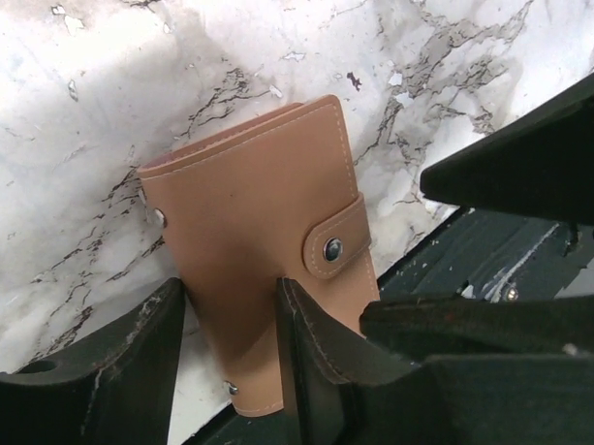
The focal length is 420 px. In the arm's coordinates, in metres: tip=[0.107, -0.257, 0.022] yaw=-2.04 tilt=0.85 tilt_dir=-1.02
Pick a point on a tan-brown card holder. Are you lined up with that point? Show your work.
Tan-brown card holder: pixel (254, 220)
Going straight down, the gripper lands at: (231, 287)
Error right in the picture ~ 0.003 m
Error up in the picture ~ 0.025 m
Picture right, in the arm's axes = (cos(yaw), sin(yaw)) = (cos(-2.04), sin(-2.04)) = (-0.452, -0.892)
Picture up, in the arm's axes = (-sin(yaw), cos(yaw)) = (0.892, -0.452)
Move = error right * picture right + error up * picture up = 0.003 * (-0.452, -0.892) + 0.025 * (0.892, -0.452) = (0.021, -0.014) m
Goal = tip + move = (0.107, -0.257) + (0.021, -0.014) = (0.128, -0.271) m
Length of the move = sqrt(0.021**2 + (-0.014)**2) = 0.025 m
Lined up (within 0.02 m)? 0.025 >= 0.02, so no
